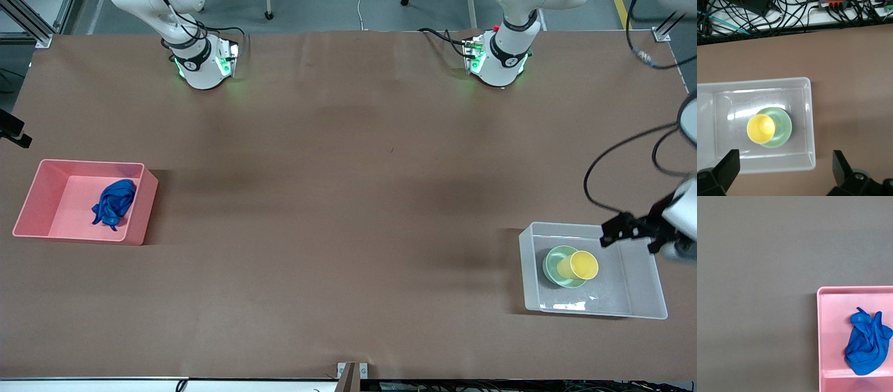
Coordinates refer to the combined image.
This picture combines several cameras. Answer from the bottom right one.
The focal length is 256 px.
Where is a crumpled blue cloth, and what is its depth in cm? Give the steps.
Pixel: (868, 344)
Edges: (864, 374), (873, 317)
Size in pixels = sqrt((873 - 864)^2 + (374 - 317)^2) = 58 px
Actual size ≈ 14.7 cm
Distance = focal length * actual size / size in pixels = 256 * 14.7 / 58 = 64.9 cm
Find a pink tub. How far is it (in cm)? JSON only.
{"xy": [892, 385], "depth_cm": 61.1}
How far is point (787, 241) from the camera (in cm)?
61.9
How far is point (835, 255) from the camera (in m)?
0.625
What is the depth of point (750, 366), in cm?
64.6
